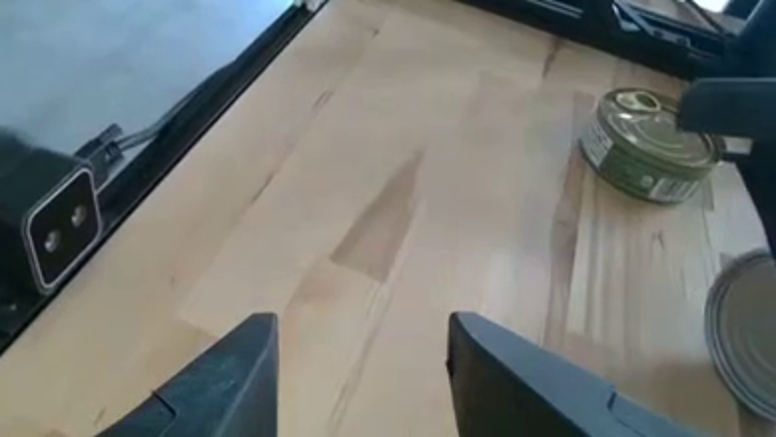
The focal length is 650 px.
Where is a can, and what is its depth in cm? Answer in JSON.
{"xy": [655, 160], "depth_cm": 40.1}
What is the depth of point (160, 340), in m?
0.283
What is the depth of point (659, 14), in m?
0.577
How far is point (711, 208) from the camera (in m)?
0.427
